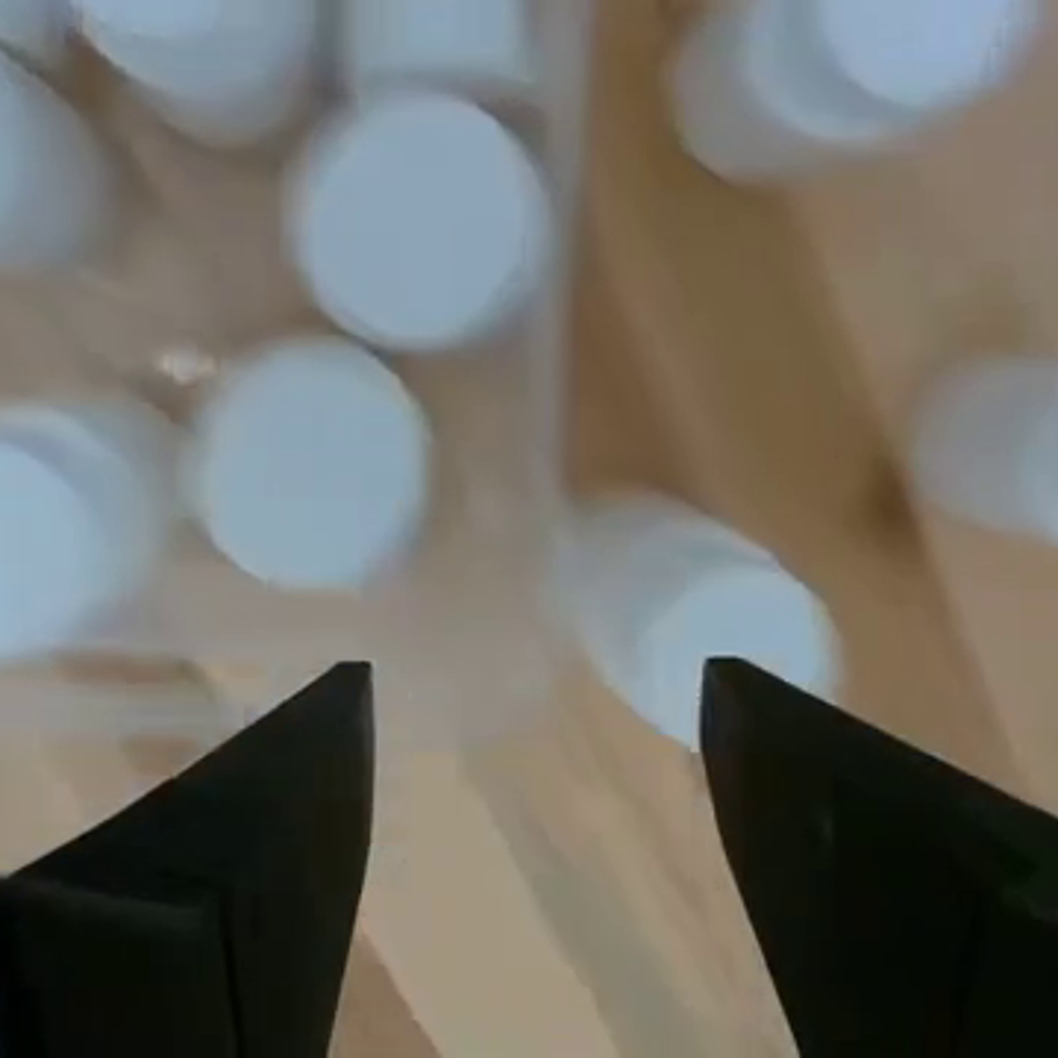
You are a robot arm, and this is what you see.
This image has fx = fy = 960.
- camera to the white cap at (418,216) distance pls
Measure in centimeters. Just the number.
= 14.3
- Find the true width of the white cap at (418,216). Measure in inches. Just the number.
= 1.5
